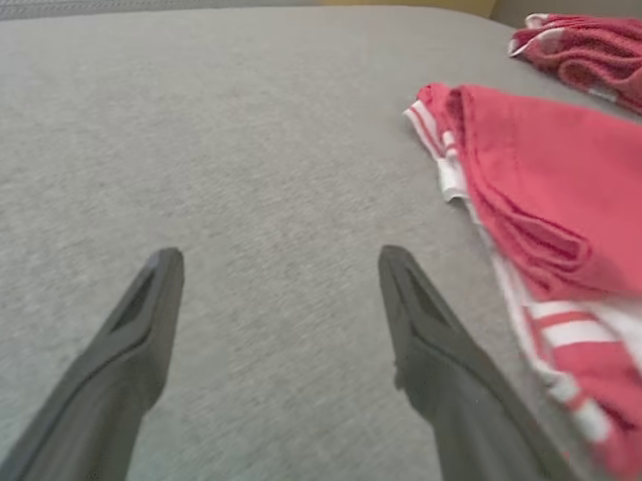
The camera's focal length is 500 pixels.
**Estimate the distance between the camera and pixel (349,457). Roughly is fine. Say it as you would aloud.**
thirteen centimetres

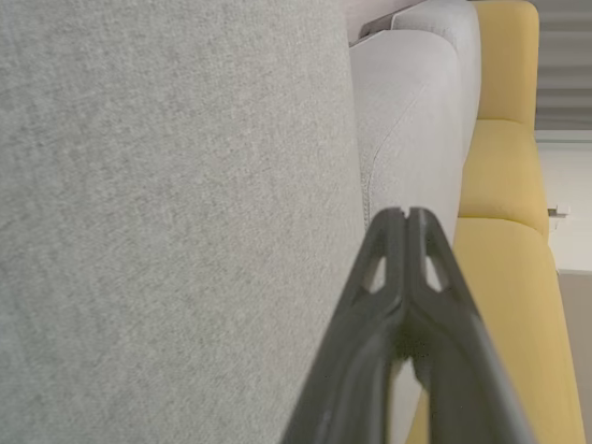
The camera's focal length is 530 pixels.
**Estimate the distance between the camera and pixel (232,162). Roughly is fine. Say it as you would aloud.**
twenty-two centimetres

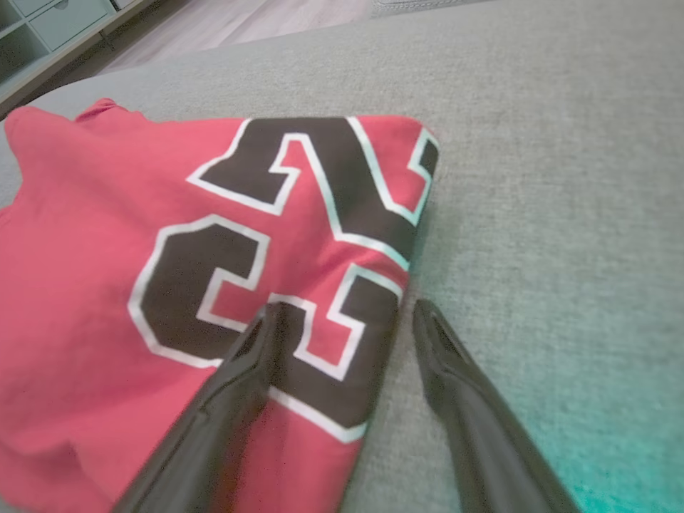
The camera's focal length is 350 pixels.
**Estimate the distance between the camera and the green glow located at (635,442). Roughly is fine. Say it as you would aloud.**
six centimetres

